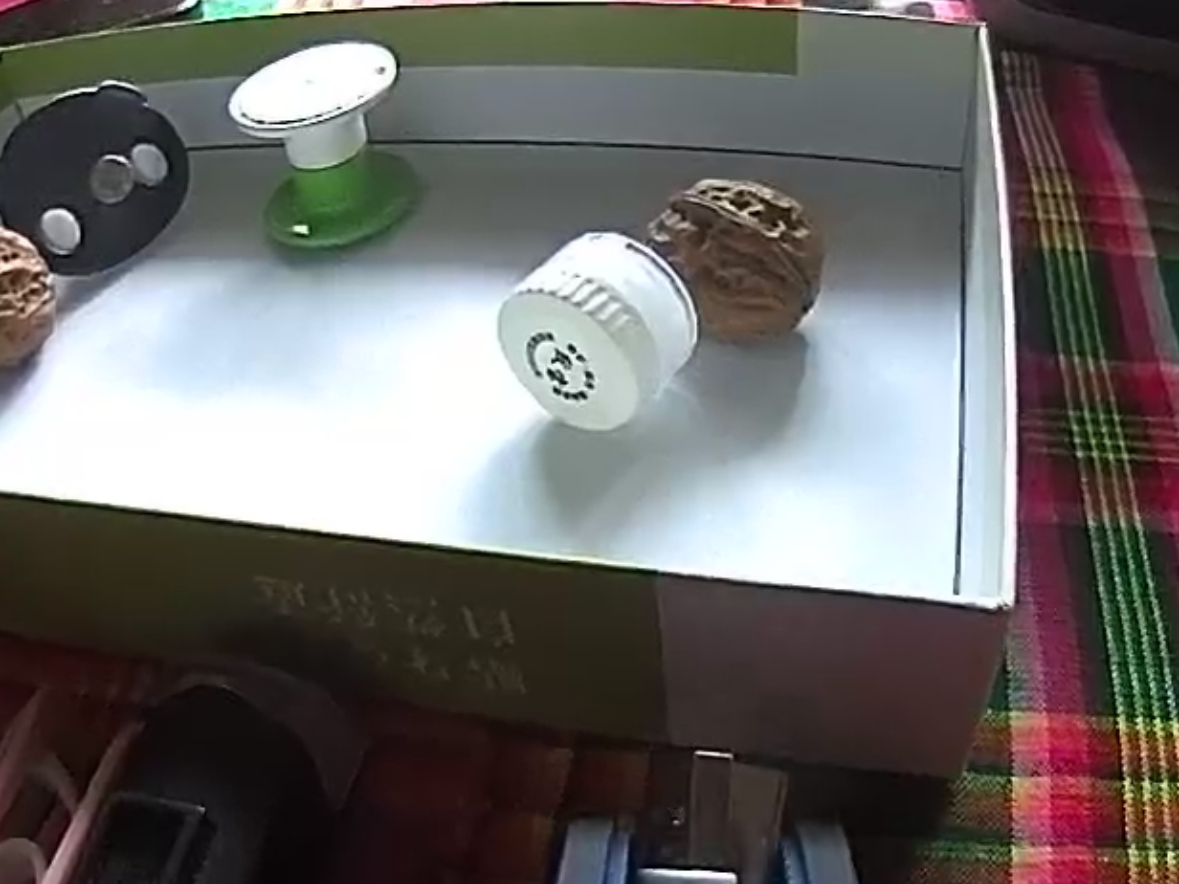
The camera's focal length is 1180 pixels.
1. What's the minimum gripper opening that fits around the white cap near [598, 326]? Round it.
3 cm
